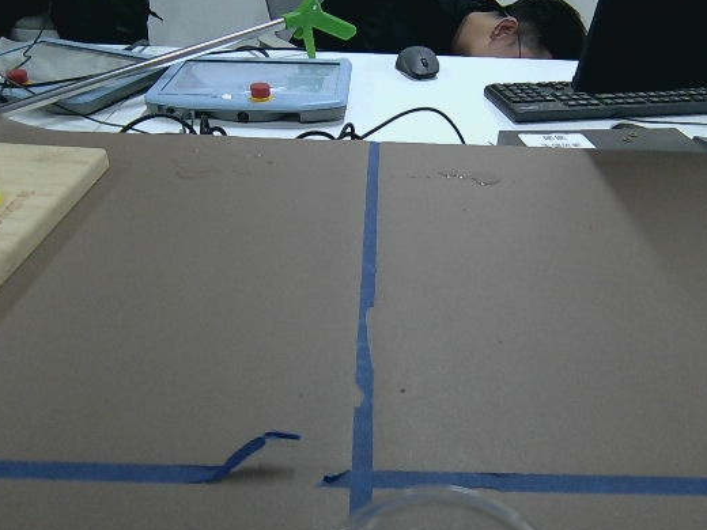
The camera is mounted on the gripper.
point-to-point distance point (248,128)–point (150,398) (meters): 0.634
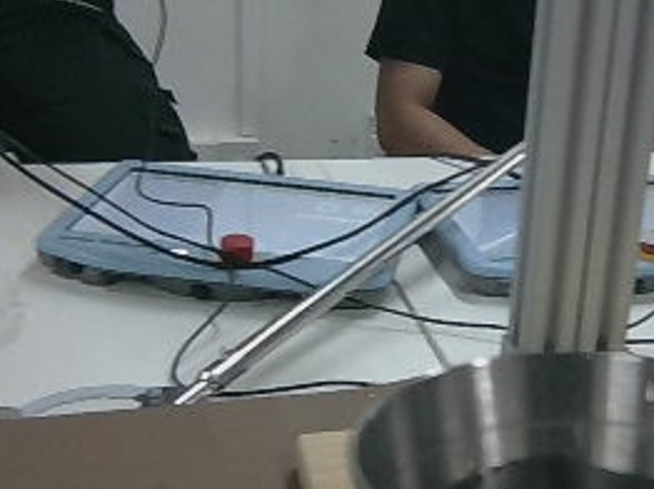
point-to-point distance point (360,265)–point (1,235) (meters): 0.343
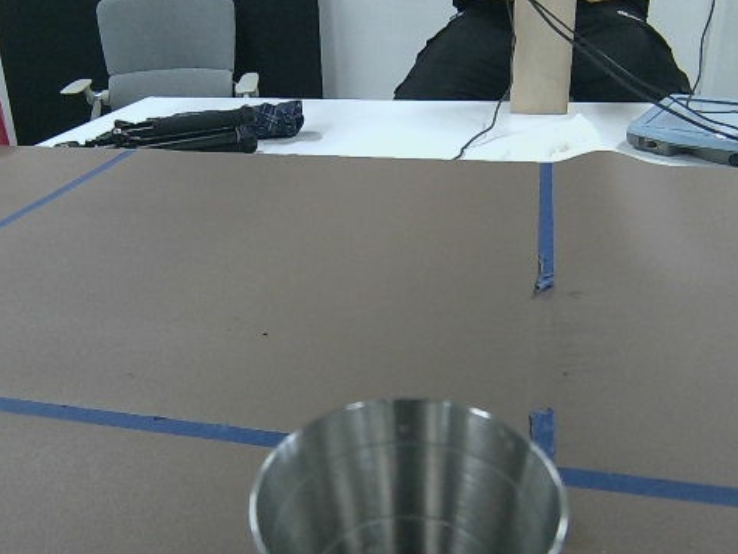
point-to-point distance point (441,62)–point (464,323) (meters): 1.179
